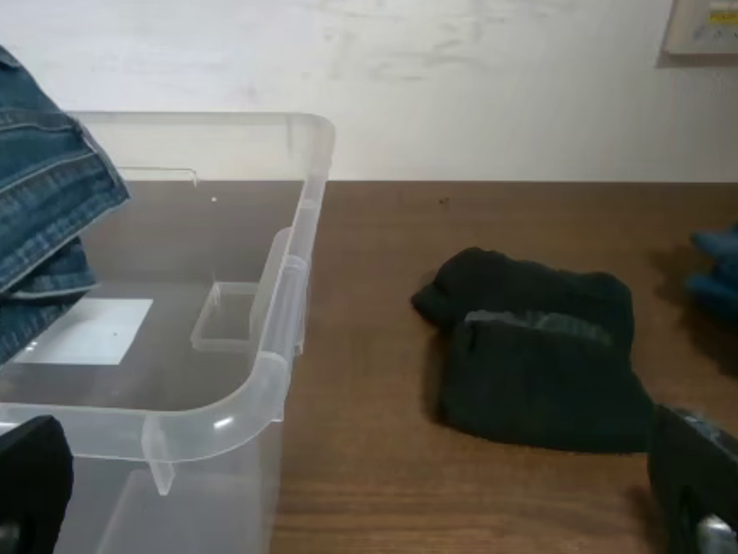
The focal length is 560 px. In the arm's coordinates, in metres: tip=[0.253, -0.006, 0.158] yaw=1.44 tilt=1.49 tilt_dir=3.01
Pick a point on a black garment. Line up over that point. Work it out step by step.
Black garment: at (539, 389)
Spot straight below the gripper: below the image
Offset right in the image ≈ 0.113 m
Offset up in the image ≈ 0.163 m
Image right, in the arm's axes = (cos(yaw), sin(yaw)) = (cos(1.44), sin(1.44)) = (0.130, 0.991)
Image up, in the arm's axes = (-sin(yaw), cos(yaw)) = (-0.991, 0.130)
Move = offset right × image right + offset up × image up = 0.113 × (0.130, 0.991) + 0.163 × (-0.991, 0.130) = (-0.147, 0.133) m
Goal = tip + move = (0.253, -0.006) + (-0.147, 0.133) = (0.106, 0.127) m
Distance to move = √((-0.147)² + 0.133²) = 0.198 m
Already lined up (within 0.02 m)? 0.198 ≥ 0.02, so no
